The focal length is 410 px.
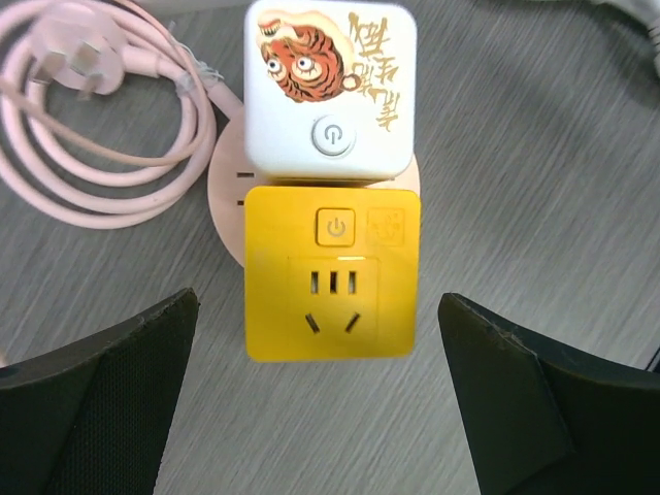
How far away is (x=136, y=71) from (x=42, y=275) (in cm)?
11.3

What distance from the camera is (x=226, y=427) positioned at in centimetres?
22.5

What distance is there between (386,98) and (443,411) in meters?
0.190

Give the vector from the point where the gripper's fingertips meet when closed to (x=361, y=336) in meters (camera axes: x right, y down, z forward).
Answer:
(0.014, 0.012, -0.010)

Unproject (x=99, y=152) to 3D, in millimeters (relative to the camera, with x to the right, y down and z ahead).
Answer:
(-116, -49, 202)

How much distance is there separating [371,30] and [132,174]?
138mm

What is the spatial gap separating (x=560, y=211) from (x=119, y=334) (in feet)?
0.778

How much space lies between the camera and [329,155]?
0.131m

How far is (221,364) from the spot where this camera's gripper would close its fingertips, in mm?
102

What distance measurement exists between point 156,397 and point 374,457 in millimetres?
168

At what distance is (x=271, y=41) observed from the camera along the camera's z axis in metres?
0.125

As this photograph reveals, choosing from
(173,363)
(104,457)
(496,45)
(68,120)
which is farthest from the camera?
(496,45)

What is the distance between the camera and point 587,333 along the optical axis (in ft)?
0.814

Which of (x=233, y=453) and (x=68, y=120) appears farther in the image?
(x=233, y=453)

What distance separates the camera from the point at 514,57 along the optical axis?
224mm

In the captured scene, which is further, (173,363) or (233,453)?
(233,453)

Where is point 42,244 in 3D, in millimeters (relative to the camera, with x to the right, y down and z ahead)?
(-146, -2, 203)

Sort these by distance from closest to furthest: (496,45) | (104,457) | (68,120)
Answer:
(104,457)
(68,120)
(496,45)

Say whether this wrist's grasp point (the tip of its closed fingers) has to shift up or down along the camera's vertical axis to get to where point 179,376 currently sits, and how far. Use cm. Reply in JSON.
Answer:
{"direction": "down", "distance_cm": 2.3}

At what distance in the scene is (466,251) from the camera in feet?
0.763

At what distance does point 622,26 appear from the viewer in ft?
0.755

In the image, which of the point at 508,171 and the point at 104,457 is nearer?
the point at 104,457

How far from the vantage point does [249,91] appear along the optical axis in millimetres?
127

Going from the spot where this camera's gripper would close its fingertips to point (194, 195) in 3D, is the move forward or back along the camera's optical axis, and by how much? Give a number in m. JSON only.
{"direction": "forward", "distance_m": 0.061}

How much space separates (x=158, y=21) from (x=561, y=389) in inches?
8.89

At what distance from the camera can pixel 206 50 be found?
0.667 ft

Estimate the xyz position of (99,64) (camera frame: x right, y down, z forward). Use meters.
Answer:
(-0.102, -0.081, 0.176)
